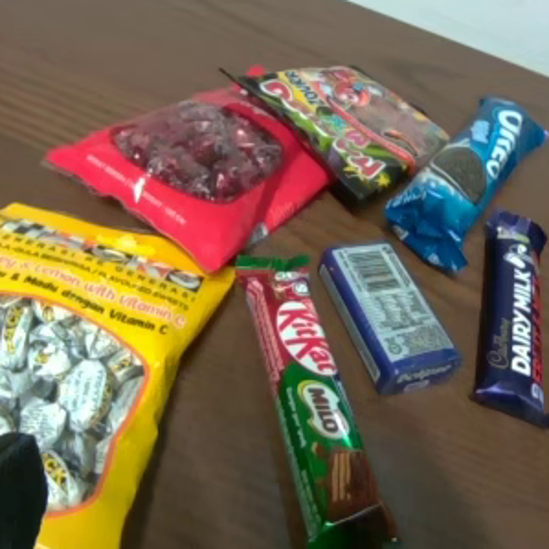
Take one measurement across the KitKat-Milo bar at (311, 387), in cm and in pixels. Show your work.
True size ≈ 13.2 cm
Edge pixels: (280, 259), (350, 545)
Apparent size = √((350 − 280)² + (545 − 259)²) = 294 px
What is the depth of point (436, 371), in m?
0.271
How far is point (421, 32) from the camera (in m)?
0.573
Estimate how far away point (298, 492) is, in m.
0.226
